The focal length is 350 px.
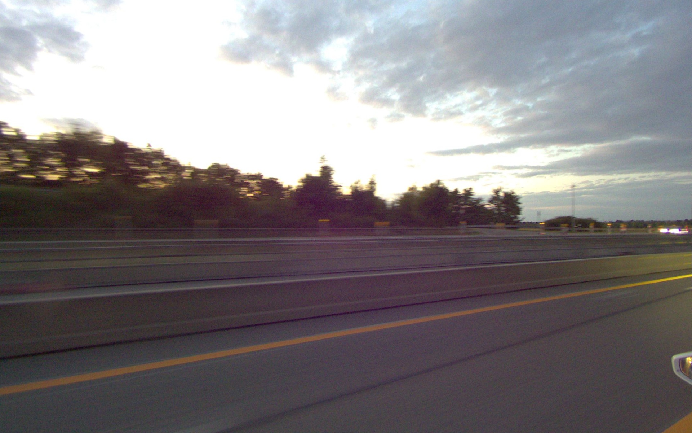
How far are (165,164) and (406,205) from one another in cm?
3116

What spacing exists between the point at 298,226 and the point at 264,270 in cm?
2578

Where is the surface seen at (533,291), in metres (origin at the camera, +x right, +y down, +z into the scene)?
(3.87, 1.44, 7.42)

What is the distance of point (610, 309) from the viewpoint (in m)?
6.05

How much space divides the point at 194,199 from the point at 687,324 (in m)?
32.1

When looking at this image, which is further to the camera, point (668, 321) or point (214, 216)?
point (214, 216)

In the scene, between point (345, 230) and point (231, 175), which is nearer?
point (345, 230)

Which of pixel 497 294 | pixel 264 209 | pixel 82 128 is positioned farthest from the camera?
pixel 82 128

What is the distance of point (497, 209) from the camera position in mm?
66909

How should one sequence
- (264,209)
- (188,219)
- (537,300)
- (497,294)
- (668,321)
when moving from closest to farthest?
1. (668,321)
2. (537,300)
3. (497,294)
4. (188,219)
5. (264,209)

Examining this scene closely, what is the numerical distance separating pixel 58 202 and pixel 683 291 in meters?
34.1

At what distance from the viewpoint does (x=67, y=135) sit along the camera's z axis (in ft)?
123

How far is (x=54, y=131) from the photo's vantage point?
4034 cm

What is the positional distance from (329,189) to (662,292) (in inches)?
1265

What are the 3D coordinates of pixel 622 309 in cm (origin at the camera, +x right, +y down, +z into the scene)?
(465, 147, 603)

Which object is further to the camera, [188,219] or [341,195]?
[341,195]

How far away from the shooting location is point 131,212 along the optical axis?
27.8 meters

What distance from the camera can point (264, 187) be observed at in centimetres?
5675

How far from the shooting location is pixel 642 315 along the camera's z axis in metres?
5.63

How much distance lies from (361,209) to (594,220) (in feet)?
177

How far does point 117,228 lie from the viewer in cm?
2653

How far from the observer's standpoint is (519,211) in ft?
208

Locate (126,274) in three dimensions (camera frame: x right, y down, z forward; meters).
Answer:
(-4.97, 1.19, 7.94)
